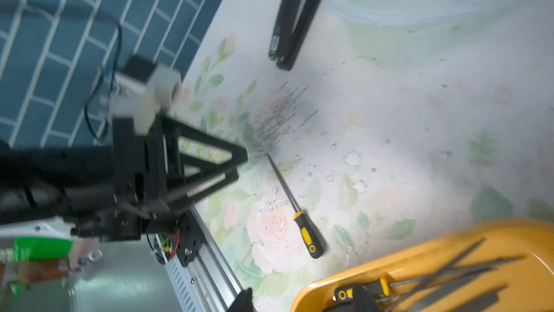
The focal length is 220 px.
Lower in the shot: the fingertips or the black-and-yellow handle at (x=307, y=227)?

the fingertips

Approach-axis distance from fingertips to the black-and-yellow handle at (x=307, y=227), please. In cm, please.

around 16.9 centimetres

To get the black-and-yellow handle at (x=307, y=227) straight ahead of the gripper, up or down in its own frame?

down

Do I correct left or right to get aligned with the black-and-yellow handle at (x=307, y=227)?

right

